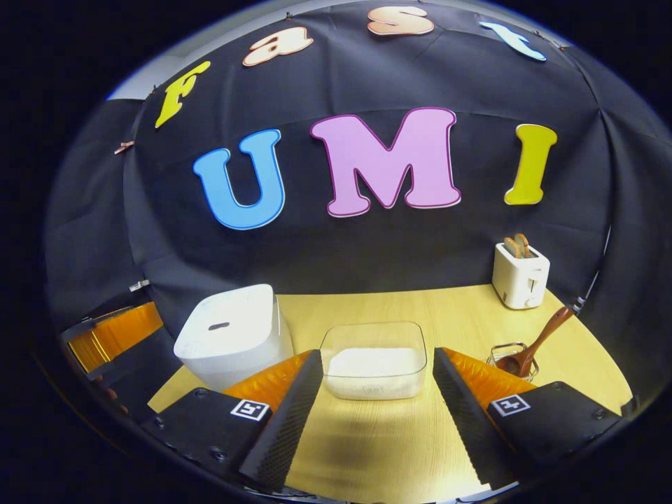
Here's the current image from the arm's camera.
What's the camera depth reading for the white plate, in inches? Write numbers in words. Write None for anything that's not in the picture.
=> None
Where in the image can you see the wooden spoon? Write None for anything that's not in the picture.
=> (535, 344)
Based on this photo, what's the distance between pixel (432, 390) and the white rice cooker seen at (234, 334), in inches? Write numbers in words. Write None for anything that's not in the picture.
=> Fifteen inches.
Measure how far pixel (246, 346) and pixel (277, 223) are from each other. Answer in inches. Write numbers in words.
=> Seventeen inches.
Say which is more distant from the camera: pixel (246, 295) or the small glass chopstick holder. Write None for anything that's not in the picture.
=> None
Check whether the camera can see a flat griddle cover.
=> No.
